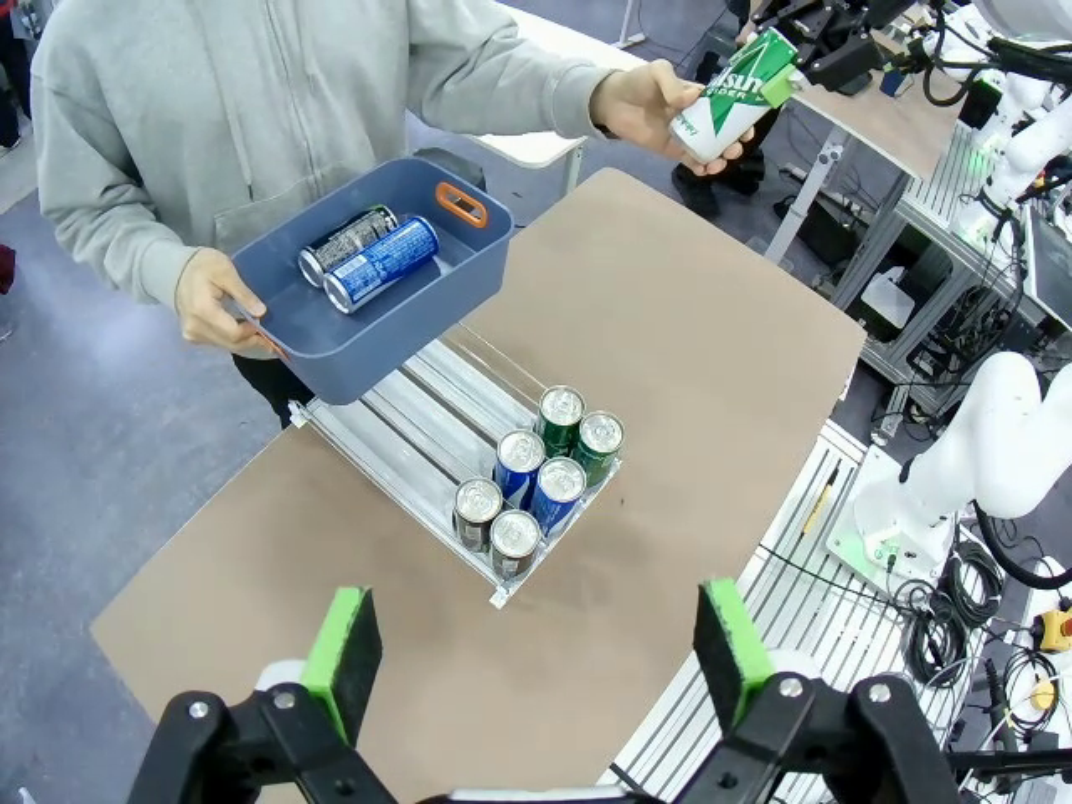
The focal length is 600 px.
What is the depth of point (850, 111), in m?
1.47
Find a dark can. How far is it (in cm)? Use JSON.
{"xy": [365, 226], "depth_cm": 64.8}
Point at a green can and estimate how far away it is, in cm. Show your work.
Position in the image: (600, 436)
Edge pixels: (576, 444), (617, 454)
Span in the image = √((617 − 576)² + (454 − 444)²) = 42 px
Physical span ≈ 4.7 cm
Depth = focal length × physical span ÷ span in the image = 600 × 4.7 ÷ 42 = 67.1 cm
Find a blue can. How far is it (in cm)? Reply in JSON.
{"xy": [399, 252], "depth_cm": 63.5}
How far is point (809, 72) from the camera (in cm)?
38.0
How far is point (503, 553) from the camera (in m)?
0.61
